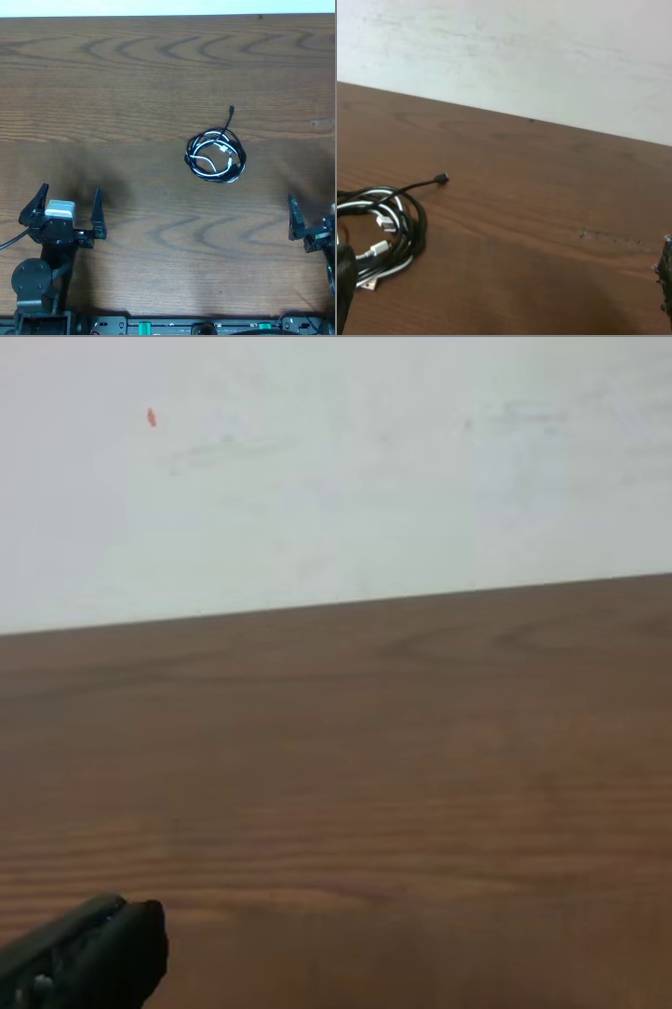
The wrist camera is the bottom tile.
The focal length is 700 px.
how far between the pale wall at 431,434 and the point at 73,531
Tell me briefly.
Around 308mm.

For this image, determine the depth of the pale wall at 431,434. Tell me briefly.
Its depth is about 558mm.

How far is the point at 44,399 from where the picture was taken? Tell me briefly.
Looks like 590mm.

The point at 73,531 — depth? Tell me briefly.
Approximately 636mm.

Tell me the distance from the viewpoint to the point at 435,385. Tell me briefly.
Estimated at 541mm.

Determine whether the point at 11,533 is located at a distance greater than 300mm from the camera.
yes

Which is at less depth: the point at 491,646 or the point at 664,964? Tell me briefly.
It looks like the point at 664,964 is nearer.

